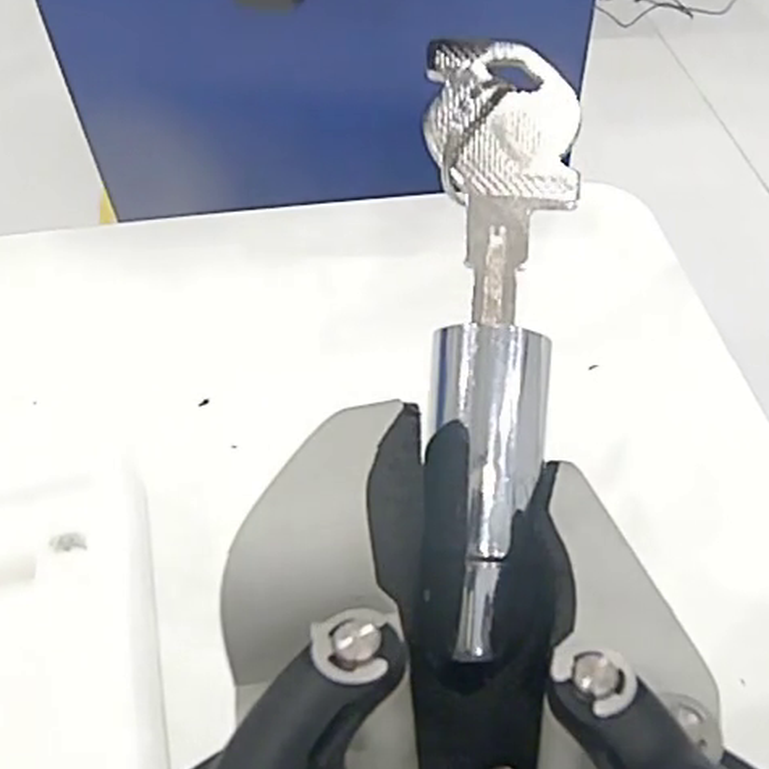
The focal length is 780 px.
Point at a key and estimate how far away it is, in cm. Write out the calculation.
Pixel: (501, 121)
Endpoints: (501, 42), (501, 323)
Size in pixels = 323 - 42 = 281 px
Real size ≈ 4.8 cm
Depth = focal length * real size / size in pixels = 780 * 4.8 / 281 = 13.3 cm
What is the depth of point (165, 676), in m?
0.389
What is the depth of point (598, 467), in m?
0.482
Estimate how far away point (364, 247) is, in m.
0.590
